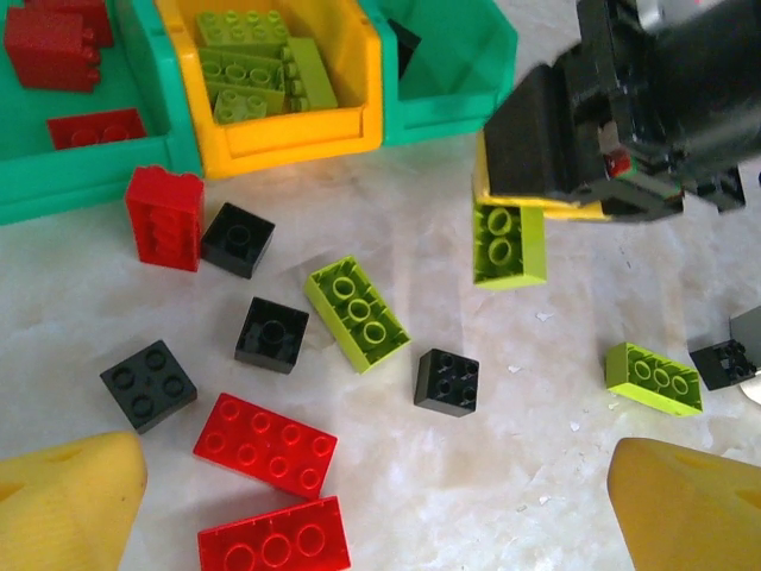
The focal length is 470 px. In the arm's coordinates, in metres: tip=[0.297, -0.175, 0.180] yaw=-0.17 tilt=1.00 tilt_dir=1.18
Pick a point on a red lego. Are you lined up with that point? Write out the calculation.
Red lego: at (257, 443)
Where the gripper would land if lowered straight down: (271, 508)
Gap right in the picture: about -0.010 m
Gap up in the picture: about 0.029 m
Picture right, in the arm's axes = (cos(yaw), sin(yaw)) = (cos(-0.17), sin(-0.17)) = (0.986, -0.169)
Picture up, in the arm's axes = (-sin(yaw), cos(yaw)) = (0.169, 0.986)
Move = gap right * picture right + gap up * picture up = -0.010 * (0.986, -0.169) + 0.029 * (0.169, 0.986) = (-0.005, 0.030) m
New position = tip + move = (0.297, -0.175) + (-0.005, 0.030) = (0.292, -0.145) m
Distance to move = sqrt((-0.005)^2 + 0.030^2) = 0.030 m
Lined up (within 0.02 m)? 0.030 >= 0.02, so no
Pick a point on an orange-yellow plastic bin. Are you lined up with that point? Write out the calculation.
Orange-yellow plastic bin: at (281, 139)
Where the gripper would land if lowered straight down: (271, 508)
Gap right in the picture: about -0.021 m, after correcting for the viewing angle (in raw pixels, the point is right of the landing spot)
Gap up in the picture: about 0.200 m
Picture right, in the arm's axes = (cos(yaw), sin(yaw)) = (cos(-0.17), sin(-0.17)) = (0.986, -0.169)
Picture up, in the arm's axes = (-sin(yaw), cos(yaw)) = (0.169, 0.986)
Move = gap right * picture right + gap up * picture up = -0.021 * (0.986, -0.169) + 0.200 * (0.169, 0.986) = (0.013, 0.201) m
New position = tip + move = (0.297, -0.175) + (0.013, 0.201) = (0.310, 0.026) m
Distance to move = sqrt(0.013^2 + 0.201^2) = 0.201 m
Lined up (within 0.02 m)? 0.201 >= 0.02, so no
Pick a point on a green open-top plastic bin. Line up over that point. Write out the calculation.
Green open-top plastic bin: at (43, 181)
Where the gripper would land if lowered straight down: (271, 508)
Gap right in the picture: about -0.132 m
Gap up in the picture: about 0.141 m
Picture right, in the arm's axes = (cos(yaw), sin(yaw)) = (cos(-0.17), sin(-0.17)) = (0.986, -0.169)
Picture up, in the arm's axes = (-sin(yaw), cos(yaw)) = (0.169, 0.986)
Move = gap right * picture right + gap up * picture up = -0.132 * (0.986, -0.169) + 0.141 * (0.169, 0.986) = (-0.106, 0.161) m
New position = tip + move = (0.297, -0.175) + (-0.106, 0.161) = (0.191, -0.014) m
Distance to move = sqrt((-0.106)^2 + 0.161^2) = 0.193 m
Already lined up (within 0.02 m)? 0.193 >= 0.02, so no
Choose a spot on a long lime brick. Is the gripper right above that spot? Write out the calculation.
Long lime brick: at (369, 333)
Where the gripper would land if lowered straight down: (271, 508)
Gap right in the picture: about 0.047 m
Gap up in the picture: about 0.095 m
Picture right, in the arm's axes = (cos(yaw), sin(yaw)) = (cos(-0.17), sin(-0.17)) = (0.986, -0.169)
Picture up, in the arm's axes = (-sin(yaw), cos(yaw)) = (0.169, 0.986)
Move = gap right * picture right + gap up * picture up = 0.047 * (0.986, -0.169) + 0.095 * (0.169, 0.986) = (0.062, 0.086) m
New position = tip + move = (0.297, -0.175) + (0.062, 0.086) = (0.359, -0.089) m
Distance to move = sqrt(0.062^2 + 0.086^2) = 0.106 m
Lined up (within 0.02 m)? 0.106 >= 0.02, so no
